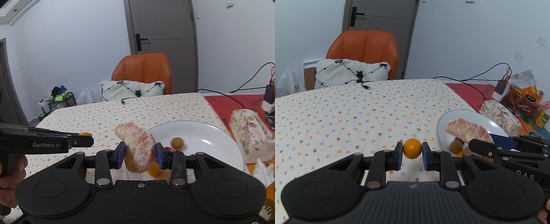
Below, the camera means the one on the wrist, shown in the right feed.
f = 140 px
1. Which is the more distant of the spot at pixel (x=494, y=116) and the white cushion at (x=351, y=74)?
Checking the spot at pixel (x=494, y=116) against the white cushion at (x=351, y=74), the farther from the camera turns out to be the white cushion at (x=351, y=74).
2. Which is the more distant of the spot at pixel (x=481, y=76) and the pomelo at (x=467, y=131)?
Checking the spot at pixel (x=481, y=76) against the pomelo at (x=467, y=131), the farther from the camera turns out to be the spot at pixel (x=481, y=76).
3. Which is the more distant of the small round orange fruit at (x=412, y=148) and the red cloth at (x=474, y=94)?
Checking the small round orange fruit at (x=412, y=148) against the red cloth at (x=474, y=94), the farther from the camera turns out to be the red cloth.
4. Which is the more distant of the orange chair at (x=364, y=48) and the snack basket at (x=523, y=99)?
Checking the orange chair at (x=364, y=48) against the snack basket at (x=523, y=99), the farther from the camera turns out to be the orange chair.
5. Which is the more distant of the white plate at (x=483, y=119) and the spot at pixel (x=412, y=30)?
Checking the white plate at (x=483, y=119) against the spot at pixel (x=412, y=30), the farther from the camera turns out to be the spot at pixel (x=412, y=30).
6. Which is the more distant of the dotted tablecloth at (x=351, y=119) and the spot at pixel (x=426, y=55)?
Checking the dotted tablecloth at (x=351, y=119) against the spot at pixel (x=426, y=55), the farther from the camera turns out to be the spot at pixel (x=426, y=55).
